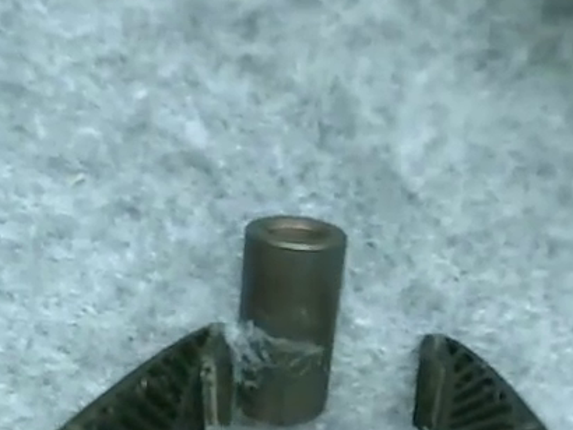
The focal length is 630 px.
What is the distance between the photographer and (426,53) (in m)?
0.107

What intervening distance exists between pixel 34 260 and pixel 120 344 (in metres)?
0.024

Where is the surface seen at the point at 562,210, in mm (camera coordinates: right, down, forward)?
(48, -1, 111)

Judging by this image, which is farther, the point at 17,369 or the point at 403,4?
the point at 17,369

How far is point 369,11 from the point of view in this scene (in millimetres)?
106

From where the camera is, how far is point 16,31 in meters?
0.114

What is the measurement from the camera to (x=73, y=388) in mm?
133

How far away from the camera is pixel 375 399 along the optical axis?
126 mm

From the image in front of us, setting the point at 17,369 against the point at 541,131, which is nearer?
the point at 541,131

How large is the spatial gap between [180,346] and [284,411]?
0.069 ft

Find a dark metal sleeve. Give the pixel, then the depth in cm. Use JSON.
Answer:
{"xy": [294, 307], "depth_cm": 10.1}

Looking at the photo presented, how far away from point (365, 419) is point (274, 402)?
0.094 feet

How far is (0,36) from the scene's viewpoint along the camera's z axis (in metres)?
0.114

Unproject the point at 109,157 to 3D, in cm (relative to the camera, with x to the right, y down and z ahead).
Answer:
(-3.3, -1.1, 11.8)

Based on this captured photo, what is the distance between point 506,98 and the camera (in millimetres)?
107

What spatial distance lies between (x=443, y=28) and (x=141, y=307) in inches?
3.02

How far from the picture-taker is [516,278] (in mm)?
115
